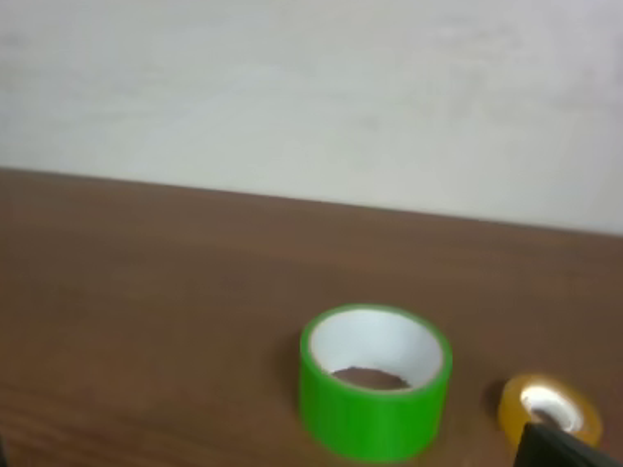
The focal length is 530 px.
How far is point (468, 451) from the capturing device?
316 millimetres

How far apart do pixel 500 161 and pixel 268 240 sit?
0.858 ft

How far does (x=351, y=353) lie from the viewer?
371 mm

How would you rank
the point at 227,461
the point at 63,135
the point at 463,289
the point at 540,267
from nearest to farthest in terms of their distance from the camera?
1. the point at 227,461
2. the point at 463,289
3. the point at 540,267
4. the point at 63,135

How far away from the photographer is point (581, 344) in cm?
41.7

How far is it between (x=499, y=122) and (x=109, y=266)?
0.419m

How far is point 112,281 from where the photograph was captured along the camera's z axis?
464mm

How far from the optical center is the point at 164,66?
0.615m

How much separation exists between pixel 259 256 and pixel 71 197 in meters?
0.276

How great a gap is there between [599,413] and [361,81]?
0.382 metres

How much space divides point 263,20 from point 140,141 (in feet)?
0.717

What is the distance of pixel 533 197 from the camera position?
0.596 meters

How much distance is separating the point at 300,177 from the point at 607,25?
0.333m

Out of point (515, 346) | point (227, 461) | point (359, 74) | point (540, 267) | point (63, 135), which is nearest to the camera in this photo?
point (227, 461)

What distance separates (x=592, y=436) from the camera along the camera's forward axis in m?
0.309

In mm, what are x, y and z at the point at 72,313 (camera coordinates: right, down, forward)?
(-195, 66, 418)

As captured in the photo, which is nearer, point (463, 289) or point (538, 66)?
point (463, 289)

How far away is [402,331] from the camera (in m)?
0.354

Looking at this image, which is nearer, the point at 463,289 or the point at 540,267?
the point at 463,289

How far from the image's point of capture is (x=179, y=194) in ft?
2.133

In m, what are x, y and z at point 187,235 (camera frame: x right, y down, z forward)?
(-0.131, 0.002, 0.554)

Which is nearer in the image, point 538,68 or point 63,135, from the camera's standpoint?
point 538,68

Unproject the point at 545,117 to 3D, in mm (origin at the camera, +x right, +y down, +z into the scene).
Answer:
(233, -116, 559)
